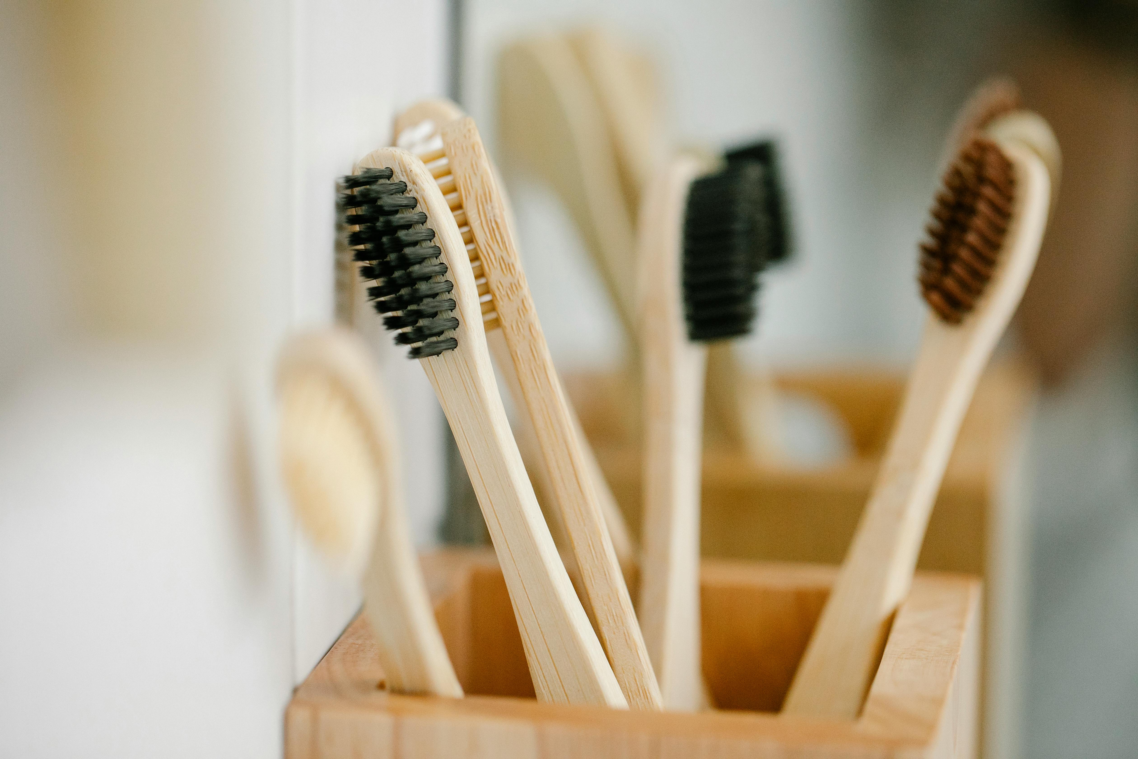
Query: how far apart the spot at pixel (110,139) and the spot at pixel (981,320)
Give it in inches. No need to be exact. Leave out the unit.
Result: 6
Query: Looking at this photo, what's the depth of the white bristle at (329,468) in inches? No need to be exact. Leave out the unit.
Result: 7
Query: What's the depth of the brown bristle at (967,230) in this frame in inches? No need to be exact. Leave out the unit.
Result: 10
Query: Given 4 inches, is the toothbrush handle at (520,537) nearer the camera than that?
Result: no
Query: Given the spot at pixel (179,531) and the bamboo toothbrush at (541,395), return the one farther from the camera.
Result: bamboo toothbrush at (541,395)
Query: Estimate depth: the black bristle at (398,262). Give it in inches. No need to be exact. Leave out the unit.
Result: 8
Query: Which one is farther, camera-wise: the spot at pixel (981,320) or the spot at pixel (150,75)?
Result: spot at pixel (981,320)
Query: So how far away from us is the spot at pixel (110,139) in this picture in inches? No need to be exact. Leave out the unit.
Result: 7
